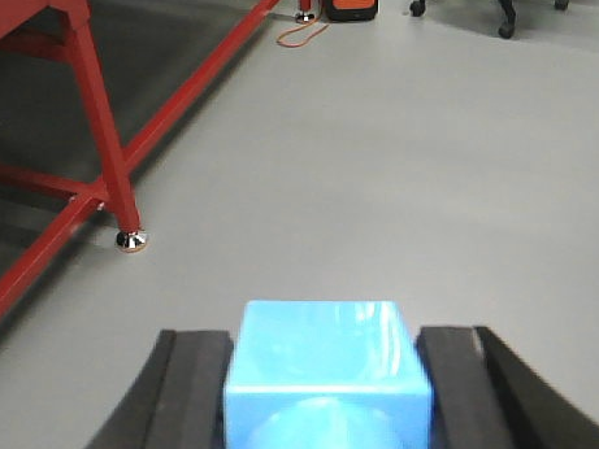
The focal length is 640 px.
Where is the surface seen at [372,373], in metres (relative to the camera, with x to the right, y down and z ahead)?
(0.011, 0.022, 0.100)

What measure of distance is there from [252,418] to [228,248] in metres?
1.597

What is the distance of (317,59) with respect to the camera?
2378 millimetres

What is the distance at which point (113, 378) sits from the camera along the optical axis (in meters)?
1.413

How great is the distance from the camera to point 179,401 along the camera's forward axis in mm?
99

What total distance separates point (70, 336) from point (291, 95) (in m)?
1.097

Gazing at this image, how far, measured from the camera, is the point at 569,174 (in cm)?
190.8

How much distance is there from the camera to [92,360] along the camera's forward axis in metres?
1.445

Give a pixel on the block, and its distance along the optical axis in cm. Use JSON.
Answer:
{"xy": [325, 405], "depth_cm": 9.5}

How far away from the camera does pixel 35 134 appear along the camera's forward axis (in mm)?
2034

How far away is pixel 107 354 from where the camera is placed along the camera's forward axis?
1456 mm

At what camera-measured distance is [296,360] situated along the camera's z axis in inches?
4.04

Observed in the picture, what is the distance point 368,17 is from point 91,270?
5.083 ft

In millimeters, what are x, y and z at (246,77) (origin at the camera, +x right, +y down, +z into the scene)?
(-187, -515, 2286)

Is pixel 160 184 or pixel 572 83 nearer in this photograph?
pixel 160 184

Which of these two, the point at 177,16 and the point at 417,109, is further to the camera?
the point at 177,16

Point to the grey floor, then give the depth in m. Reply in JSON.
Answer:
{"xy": [491, 171], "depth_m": 1.914}

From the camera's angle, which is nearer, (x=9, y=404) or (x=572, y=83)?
(x=9, y=404)

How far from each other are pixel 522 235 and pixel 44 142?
1409 mm
